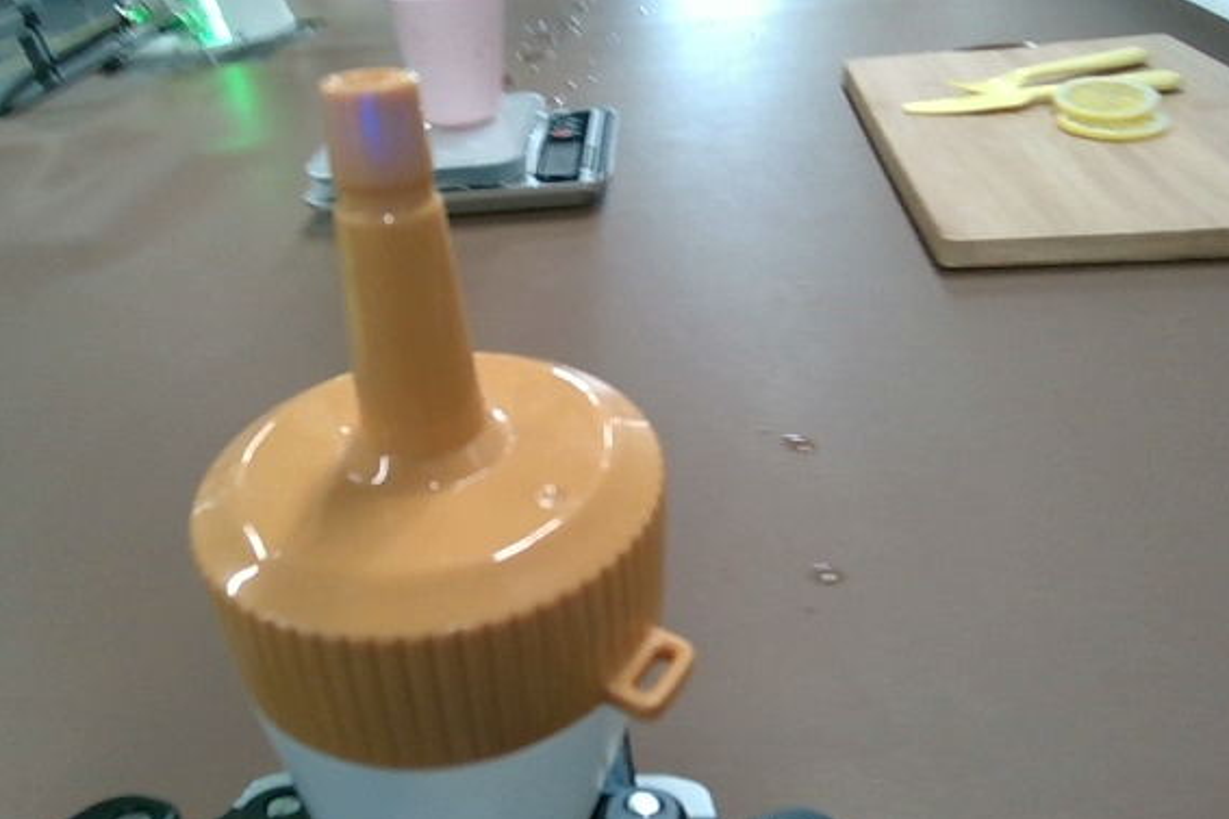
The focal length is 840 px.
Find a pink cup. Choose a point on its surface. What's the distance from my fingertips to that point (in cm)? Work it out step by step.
Where the fingertips would meet: pixel (503, 741), depth ~ 16.4 cm
Pink cup: pixel (450, 18), depth ~ 52.2 cm
Forward = object depth - fingertip depth = 52.2 - 16.4 = 35.8 cm
Right of the fingertips ~ -5.7 cm
Down from the fingertips ~ -32.0 cm
Distance = sqrt(forward**2 + right**2 + down**2) = sqrt(35.8**2 + (-5.7)**2 + (-32.0)**2) = 48.4 cm
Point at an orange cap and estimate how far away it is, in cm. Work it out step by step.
Location: (431, 539)
Opposite edges: (322, 86), (491, 755)
Span in the image = sqrt((491 - 322)**2 + (755 - 86)**2) = 690 px
Physical span ~ 6.2 cm
Distance from the camera = focal length * physical span / span in the image = 840 * 6.2 / 690 = 7.5 cm
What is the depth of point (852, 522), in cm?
29.9
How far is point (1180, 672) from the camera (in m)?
0.24
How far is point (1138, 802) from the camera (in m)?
0.21
